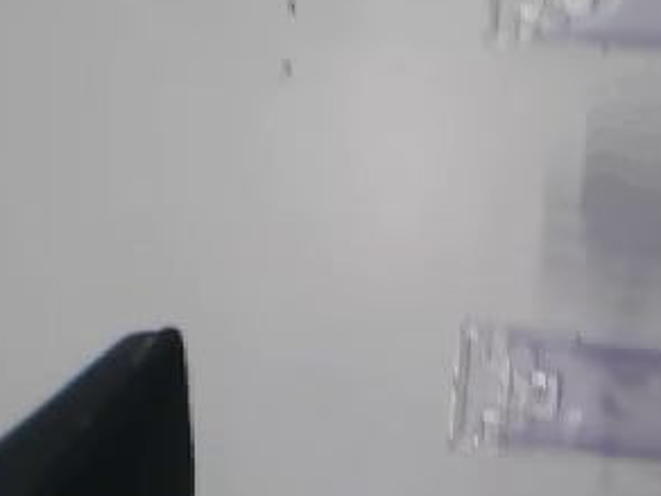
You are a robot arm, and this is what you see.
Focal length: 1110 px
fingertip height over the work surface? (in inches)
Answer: 8.6 inches
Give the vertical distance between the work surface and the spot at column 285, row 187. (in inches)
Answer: 0.0 inches
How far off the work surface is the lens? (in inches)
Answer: 13.3 inches
